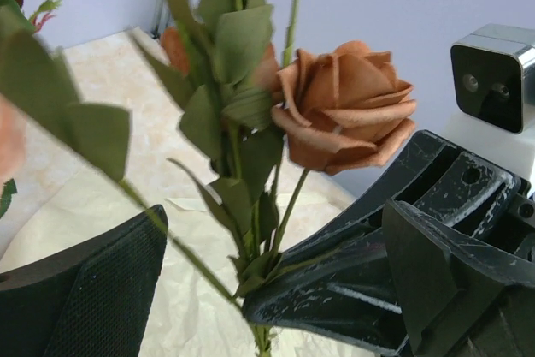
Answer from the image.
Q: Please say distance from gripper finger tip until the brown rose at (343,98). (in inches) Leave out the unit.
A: 2.4
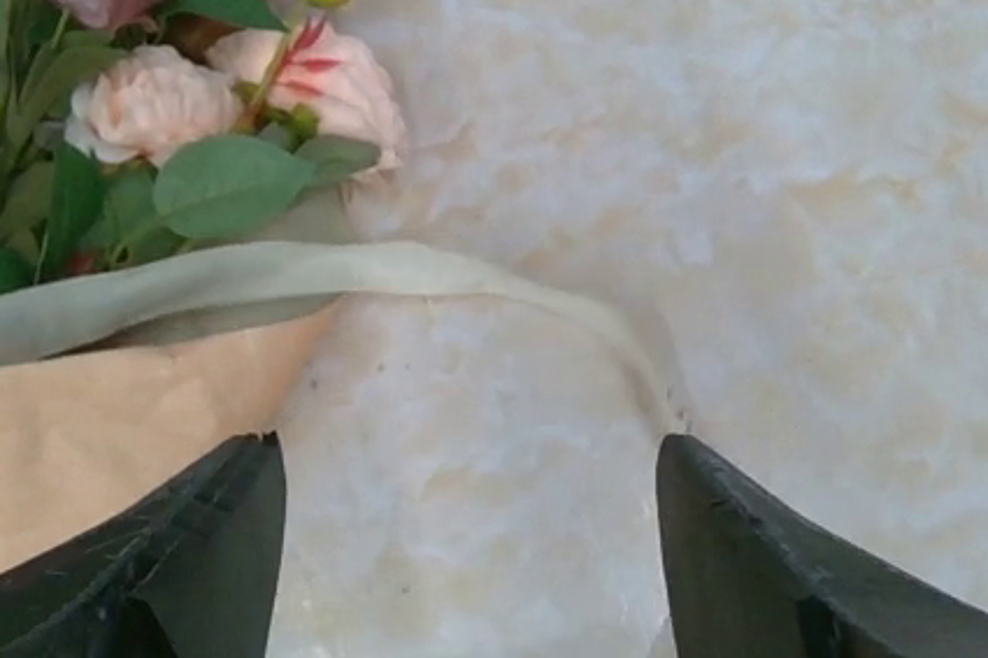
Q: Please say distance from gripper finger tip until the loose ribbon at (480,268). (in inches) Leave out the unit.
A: 9.3
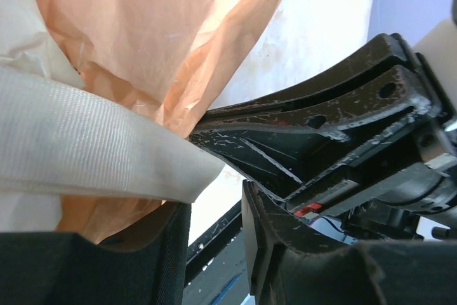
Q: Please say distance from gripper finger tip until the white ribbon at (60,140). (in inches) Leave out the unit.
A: 3.5
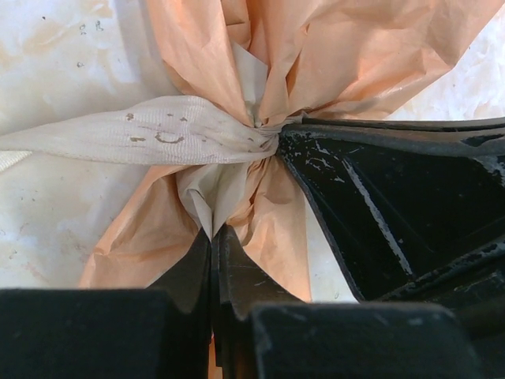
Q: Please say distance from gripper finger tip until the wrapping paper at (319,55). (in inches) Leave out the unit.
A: 3.3
